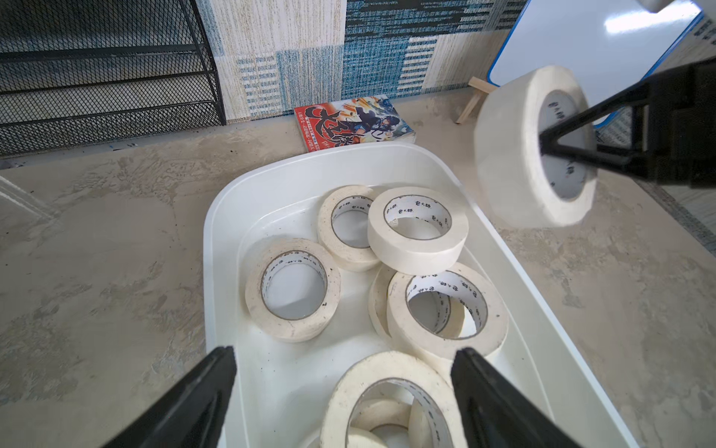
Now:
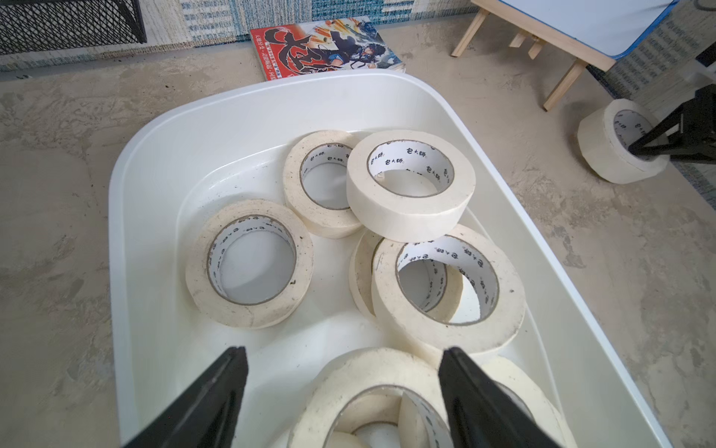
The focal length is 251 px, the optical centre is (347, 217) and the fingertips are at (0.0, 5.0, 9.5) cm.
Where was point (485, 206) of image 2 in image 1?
[481, 248]
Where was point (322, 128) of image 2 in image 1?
[349, 184]
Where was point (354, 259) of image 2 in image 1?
[372, 289]
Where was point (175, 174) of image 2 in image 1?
[240, 218]
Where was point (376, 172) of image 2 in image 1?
[391, 219]
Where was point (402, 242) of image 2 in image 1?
[411, 274]
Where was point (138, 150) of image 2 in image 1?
[222, 202]
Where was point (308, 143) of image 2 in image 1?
[338, 196]
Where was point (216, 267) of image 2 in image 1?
[265, 290]
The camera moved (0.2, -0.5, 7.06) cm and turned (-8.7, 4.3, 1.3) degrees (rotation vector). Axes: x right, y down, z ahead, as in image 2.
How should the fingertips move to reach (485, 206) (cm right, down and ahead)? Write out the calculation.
In image 1: (481, 248)
Lens distortion: small
With the camera's turn undone = (481, 248) rotated by (8.7, -4.3, -1.3) degrees = (457, 207)
Disparity in x = 457 - 485 = -28 px
Pixels from centre = 457 - 347 = 110 px
Depth = (focal length * move right - pixels from centre * move ahead) / disparity = (251 * 0.2 - 110 * 7.06) / (-28) = (50.2 - 776.6) / (-28) = -726.4 / (-28) = 25.9 cm
Right of the camera = (x - centre x) * depth / focal length = (485 - 347) * 25.9 / 251 = 14.2 cm
Down from the camera = (y - centre y) * depth / focal length = (206 - 217) * 25.9 / 251 = -1.1 cm
Offset = (right, down, depth) - fingertips = (14.2, -1.1, 25.9) - (0.0, 5.0, 9.5) = (14.2, -6.1, 16.4) cm
Would the fingertips close on that exact spot? no
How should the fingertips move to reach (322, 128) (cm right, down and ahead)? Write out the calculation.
In image 1: (349, 184)
Lens distortion: small, but non-square pixels can throw off triangulation
Estimated depth: about 30.7 cm
Right of the camera: about -3.0 cm
Down from the camera: about -10.2 cm
Offset = (right, down, depth) - fingertips = (-3.0, -10.2, 30.7) - (0.0, 5.0, 9.5) = (-3.0, -15.2, 21.2) cm
Would the fingertips close on that exact spot? no
